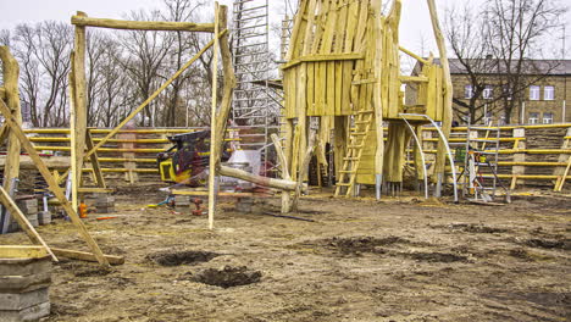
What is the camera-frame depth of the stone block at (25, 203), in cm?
746.5
